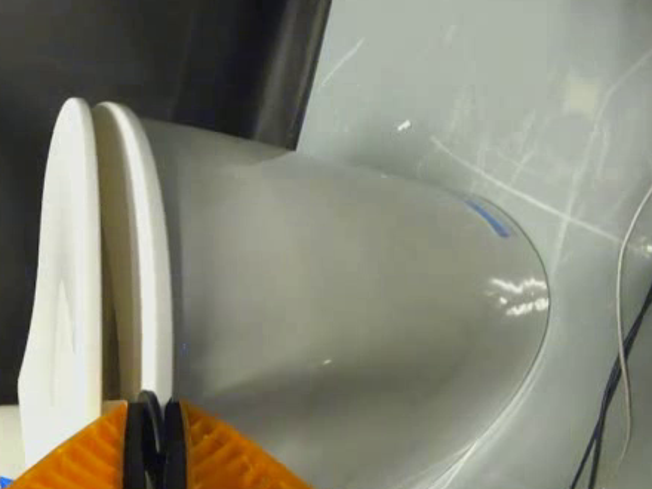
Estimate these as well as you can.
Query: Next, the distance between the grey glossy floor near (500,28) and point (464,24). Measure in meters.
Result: around 0.057 m
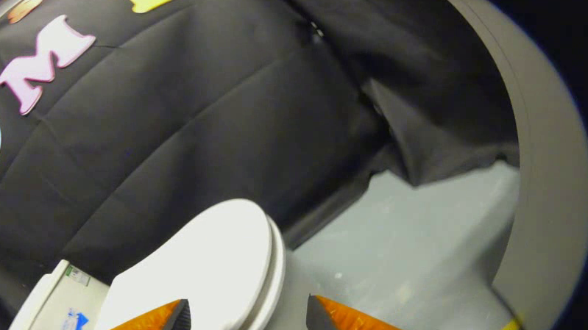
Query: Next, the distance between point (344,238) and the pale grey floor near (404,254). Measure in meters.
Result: around 0.216 m
